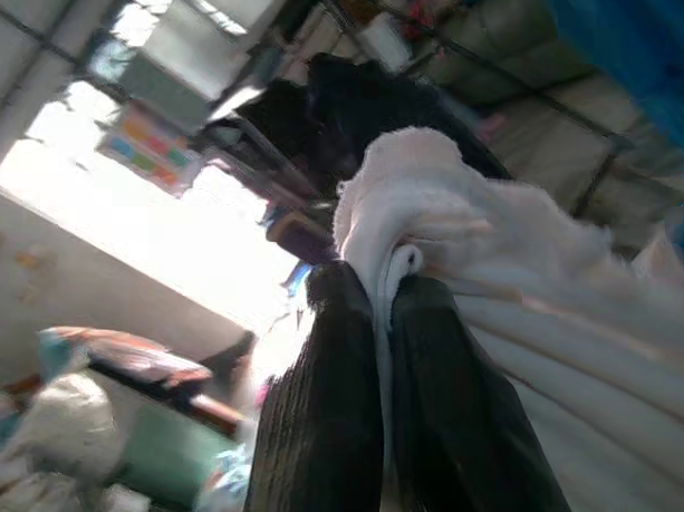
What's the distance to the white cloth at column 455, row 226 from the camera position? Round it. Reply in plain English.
By my estimate, the white cloth at column 455, row 226 is 4 inches from the camera.
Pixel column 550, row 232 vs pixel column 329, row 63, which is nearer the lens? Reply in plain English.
Between pixel column 329, row 63 and pixel column 550, row 232, the nearer to the camera turns out to be pixel column 550, row 232.
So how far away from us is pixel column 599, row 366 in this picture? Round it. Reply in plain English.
The scene depth at pixel column 599, row 366 is 4 inches.
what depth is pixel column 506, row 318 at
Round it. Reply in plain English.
The scene depth at pixel column 506, row 318 is 4 inches.
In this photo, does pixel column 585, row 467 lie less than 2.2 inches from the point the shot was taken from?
No.
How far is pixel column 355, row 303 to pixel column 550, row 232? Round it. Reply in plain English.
A straight line from pixel column 355, row 303 to pixel column 550, row 232 would be 3 inches long.
